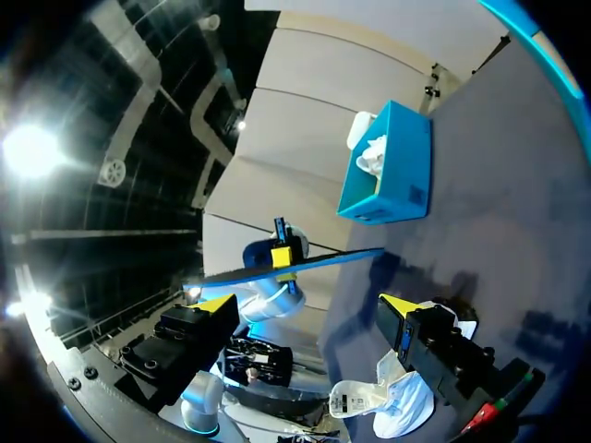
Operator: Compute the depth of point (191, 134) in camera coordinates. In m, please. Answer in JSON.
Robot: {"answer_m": 3.77}
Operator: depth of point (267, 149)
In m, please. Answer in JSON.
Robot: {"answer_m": 1.88}
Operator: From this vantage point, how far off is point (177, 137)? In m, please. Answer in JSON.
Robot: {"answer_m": 3.36}
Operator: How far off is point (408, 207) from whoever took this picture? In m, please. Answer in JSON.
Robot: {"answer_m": 0.40}
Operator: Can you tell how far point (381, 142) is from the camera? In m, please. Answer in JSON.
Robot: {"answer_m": 0.54}
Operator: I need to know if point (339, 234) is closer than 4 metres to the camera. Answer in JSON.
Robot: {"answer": true}
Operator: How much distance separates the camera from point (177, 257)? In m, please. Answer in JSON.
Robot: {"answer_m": 4.52}
